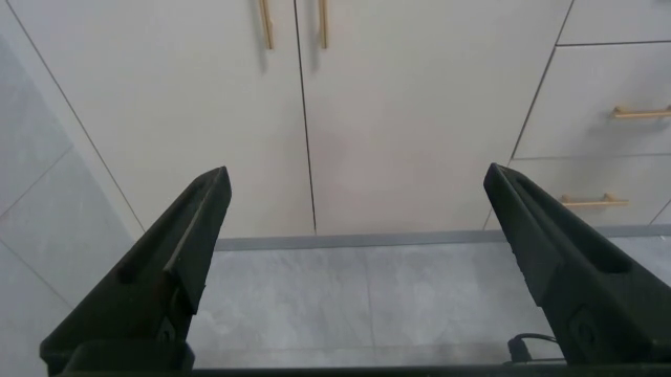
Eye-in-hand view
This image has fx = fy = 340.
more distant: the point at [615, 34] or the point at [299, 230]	point at [299, 230]
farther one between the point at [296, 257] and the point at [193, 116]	point at [296, 257]
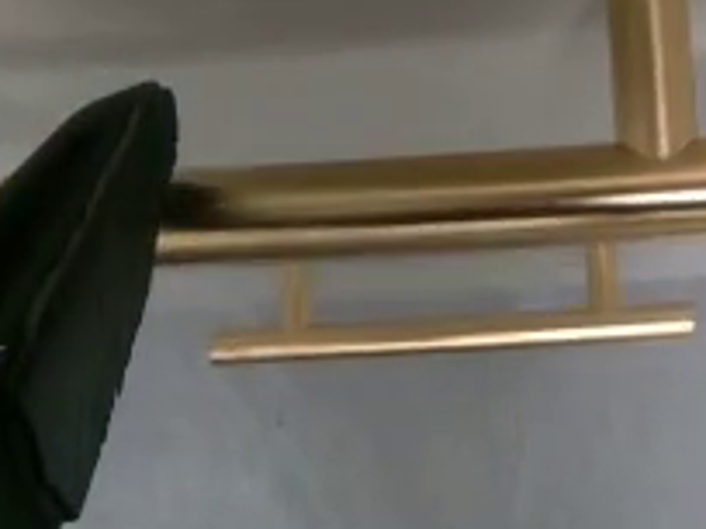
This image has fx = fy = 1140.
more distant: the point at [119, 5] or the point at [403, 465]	point at [403, 465]
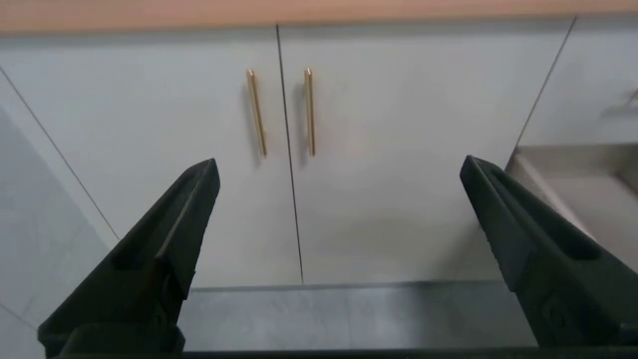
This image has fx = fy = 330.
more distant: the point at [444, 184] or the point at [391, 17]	point at [444, 184]
